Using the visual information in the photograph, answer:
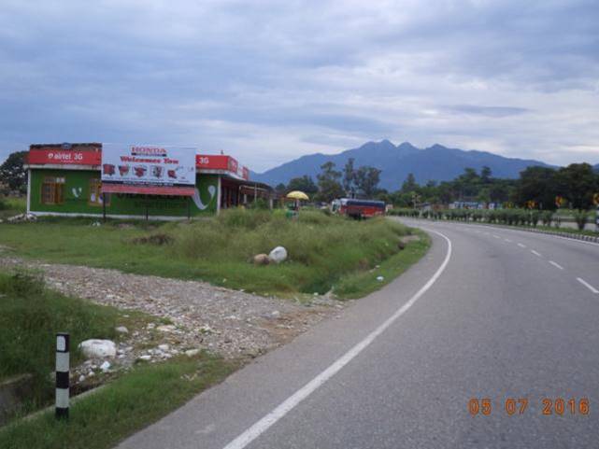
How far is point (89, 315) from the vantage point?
8.48 metres

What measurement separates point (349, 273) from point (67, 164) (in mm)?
23594

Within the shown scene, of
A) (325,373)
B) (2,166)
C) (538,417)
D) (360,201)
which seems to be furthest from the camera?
(2,166)

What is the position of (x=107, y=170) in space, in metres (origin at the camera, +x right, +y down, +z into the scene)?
(-11.24, -3.18, 34.97)

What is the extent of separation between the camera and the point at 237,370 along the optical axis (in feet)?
23.3

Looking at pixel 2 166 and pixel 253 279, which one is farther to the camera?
pixel 2 166

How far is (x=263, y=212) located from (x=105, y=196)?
49.6ft

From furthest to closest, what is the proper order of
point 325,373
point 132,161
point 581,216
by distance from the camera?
point 581,216
point 132,161
point 325,373

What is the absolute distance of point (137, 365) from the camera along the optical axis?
7246 millimetres

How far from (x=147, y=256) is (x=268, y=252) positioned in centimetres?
377

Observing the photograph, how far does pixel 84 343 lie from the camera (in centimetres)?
759

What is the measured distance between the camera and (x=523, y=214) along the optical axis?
6197 cm

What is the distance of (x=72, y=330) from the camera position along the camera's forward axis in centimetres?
780

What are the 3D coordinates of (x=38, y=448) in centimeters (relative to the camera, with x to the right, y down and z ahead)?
(-202, 174, 462)

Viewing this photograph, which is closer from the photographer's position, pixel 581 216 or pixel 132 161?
pixel 132 161

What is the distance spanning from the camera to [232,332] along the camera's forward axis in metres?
9.08

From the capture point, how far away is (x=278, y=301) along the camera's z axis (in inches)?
485

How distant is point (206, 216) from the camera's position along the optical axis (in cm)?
3459

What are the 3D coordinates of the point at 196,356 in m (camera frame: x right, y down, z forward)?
(-1.31, 1.68, 7.62)

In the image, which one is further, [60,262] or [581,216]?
[581,216]

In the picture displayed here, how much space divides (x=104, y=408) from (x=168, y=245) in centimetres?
1391

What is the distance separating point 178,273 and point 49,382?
27.4 feet

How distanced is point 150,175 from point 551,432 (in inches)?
1271
